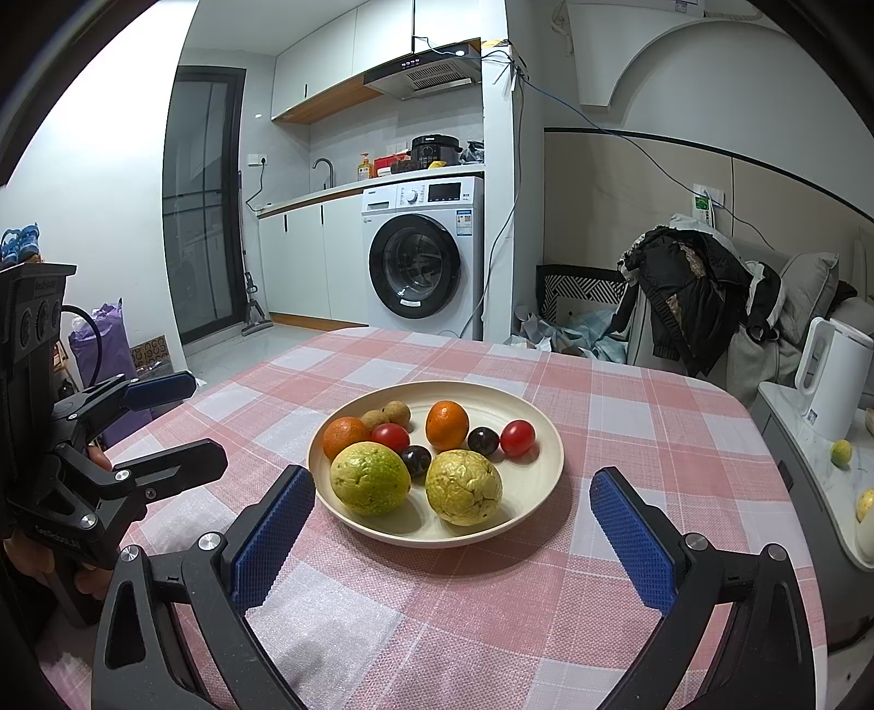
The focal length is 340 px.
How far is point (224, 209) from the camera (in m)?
1.838
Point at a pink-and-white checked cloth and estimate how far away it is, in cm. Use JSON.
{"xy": [532, 617], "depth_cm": 14.4}
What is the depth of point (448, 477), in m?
0.190
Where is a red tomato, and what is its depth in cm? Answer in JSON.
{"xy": [517, 437], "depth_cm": 25.7}
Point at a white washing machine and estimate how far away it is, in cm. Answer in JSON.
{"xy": [423, 230], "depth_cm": 137.2}
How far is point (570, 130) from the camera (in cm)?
135.9
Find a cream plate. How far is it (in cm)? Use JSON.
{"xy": [529, 479], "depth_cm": 23.8}
